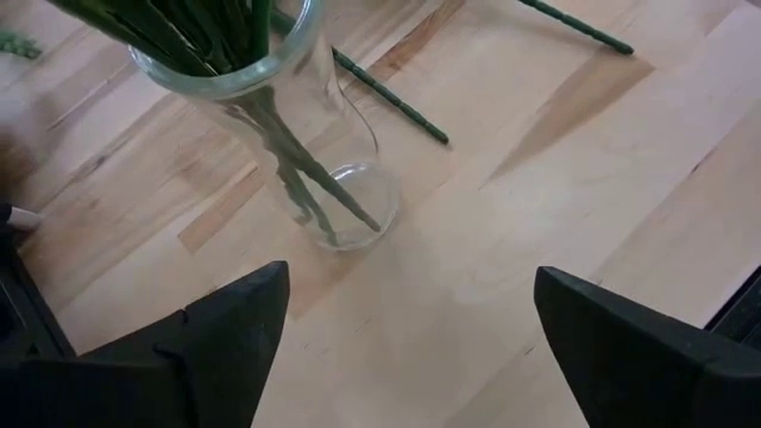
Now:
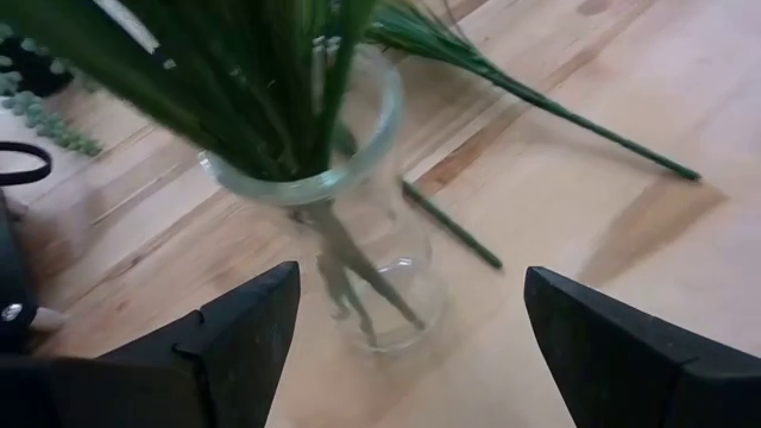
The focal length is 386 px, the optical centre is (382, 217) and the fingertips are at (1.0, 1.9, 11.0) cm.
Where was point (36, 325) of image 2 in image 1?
[14, 223]
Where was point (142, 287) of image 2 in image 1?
[111, 184]
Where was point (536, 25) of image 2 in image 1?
out of view
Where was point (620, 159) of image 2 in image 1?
[561, 37]
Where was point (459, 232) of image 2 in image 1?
[410, 113]
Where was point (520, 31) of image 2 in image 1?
out of view
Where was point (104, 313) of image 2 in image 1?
[77, 211]
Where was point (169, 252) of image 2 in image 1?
[133, 151]
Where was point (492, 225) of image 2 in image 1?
[441, 105]
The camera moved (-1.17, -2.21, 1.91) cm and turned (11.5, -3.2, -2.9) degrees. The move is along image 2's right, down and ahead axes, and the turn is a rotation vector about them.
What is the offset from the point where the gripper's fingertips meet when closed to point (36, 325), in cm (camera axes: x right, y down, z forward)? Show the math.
In image 1: (14, 223)
Lens distortion: small
Corrected for the turn = (14, 223) rotated by (-11.5, 3.2, 2.9) degrees = (45, 282)
Shift in y = 282 − 325 = -43 px
Pixels from centre = 282 − 217 = 65 px
Depth = (focal length × move down − pixels from centre × move ahead) / shift = (386 × (-2.21) − 65 × 1.91) / (-43) = (-853.06 − 124.15) / (-43) = -977.21 / (-43) = 22.7 cm
Right of the camera ≈ -20.7 cm
Down from the camera ≈ 6.4 cm
Offset = (right, down, depth) − fingertips = (-20.7, 6.4, 22.7) − (1.0, 1.9, 11.0) = (-21.7, 4.5, 11.7) cm
Is that point where the fingertips would close? no
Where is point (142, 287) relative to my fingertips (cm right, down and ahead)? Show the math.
In image 1: (111, 184)
Lens distortion: small
Corrected for the turn = (111, 184) rotated by (-11.5, 3.2, 2.9) degrees = (142, 249)
Shift in y = 249 − 287 = -38 px
Pixels from centre = 249 − 217 = 32 px
Depth = (focal length × move down − pixels from centre × move ahead) / shift = (386 × (-2.21) − 32 × 1.91) / (-38) = (-853.06 − 61.12) / (-38) = -914.18 / (-38) = 24.1 cm
Right of the camera ≈ -15.2 cm
Down from the camera ≈ 4.4 cm
Offset = (right, down, depth) − fingertips = (-15.2, 4.4, 24.1) − (1.0, 1.9, 11.0) = (-16.2, 2.5, 13.1) cm
Is that point where the fingertips would close? no
